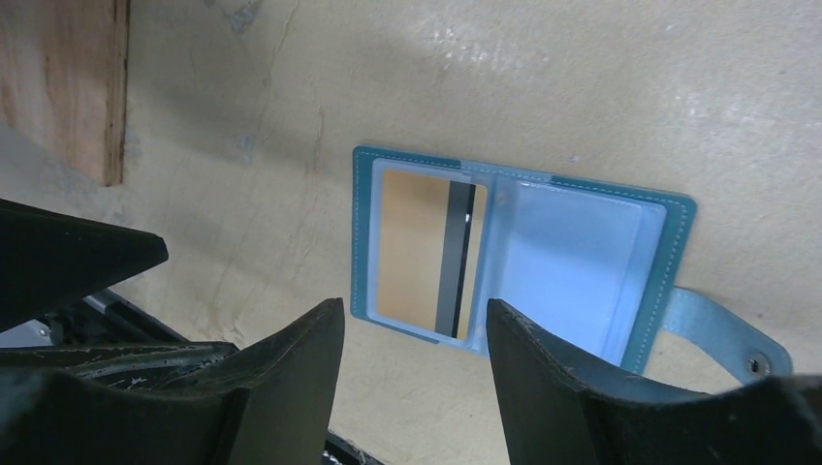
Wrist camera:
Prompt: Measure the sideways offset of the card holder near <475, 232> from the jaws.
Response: 3.0 centimetres to the right.

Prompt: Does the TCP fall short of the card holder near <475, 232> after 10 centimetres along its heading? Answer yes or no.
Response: No.

